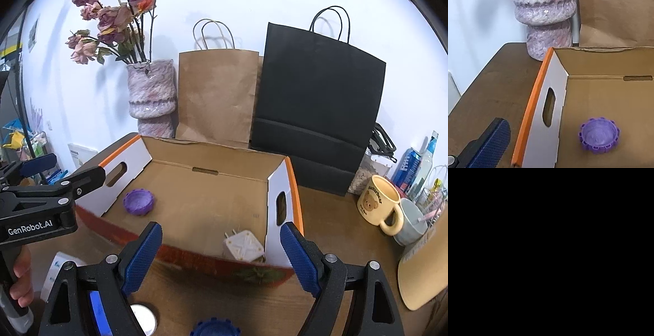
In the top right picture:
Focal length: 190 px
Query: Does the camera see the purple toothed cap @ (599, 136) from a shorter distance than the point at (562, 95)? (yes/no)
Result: Yes
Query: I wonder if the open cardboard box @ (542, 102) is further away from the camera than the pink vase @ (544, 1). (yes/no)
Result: No
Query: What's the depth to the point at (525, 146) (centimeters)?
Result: 19.2 cm
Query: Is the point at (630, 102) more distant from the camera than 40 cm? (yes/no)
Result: No
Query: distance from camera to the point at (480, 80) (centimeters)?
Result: 40.6 cm
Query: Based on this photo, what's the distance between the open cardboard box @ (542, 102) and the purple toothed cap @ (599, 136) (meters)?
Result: 0.085 m
